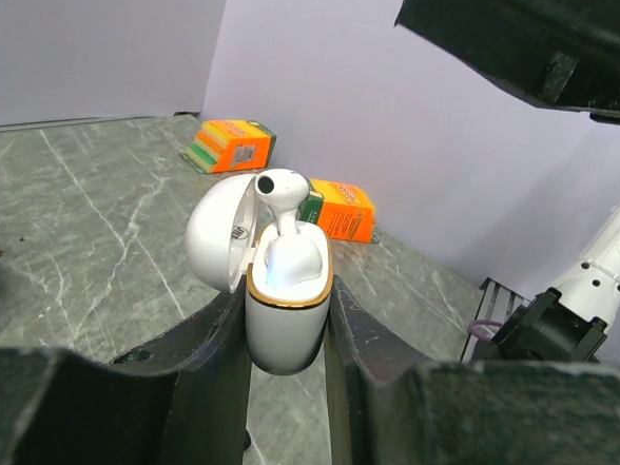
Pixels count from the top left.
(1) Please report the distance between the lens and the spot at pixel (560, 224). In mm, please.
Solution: 662
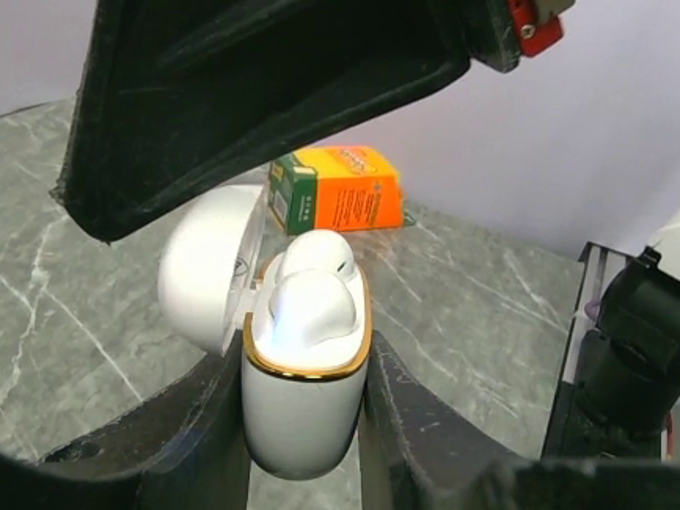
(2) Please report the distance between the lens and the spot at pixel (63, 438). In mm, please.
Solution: 392
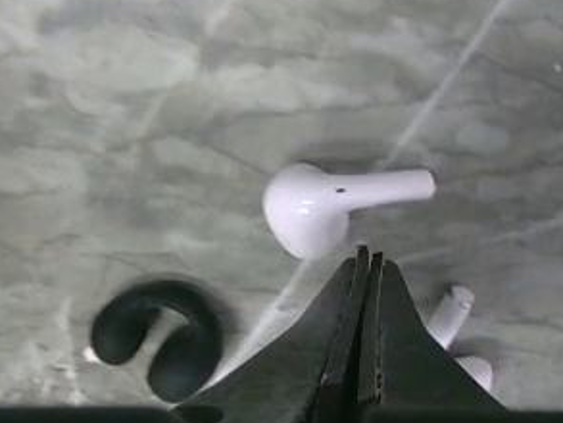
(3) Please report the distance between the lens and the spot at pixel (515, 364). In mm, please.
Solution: 170
